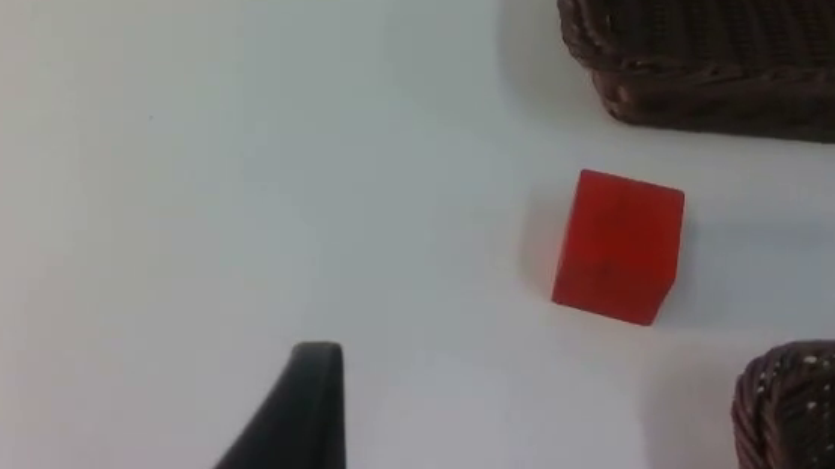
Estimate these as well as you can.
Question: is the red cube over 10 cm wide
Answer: No.

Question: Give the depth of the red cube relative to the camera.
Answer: 41.7 cm.

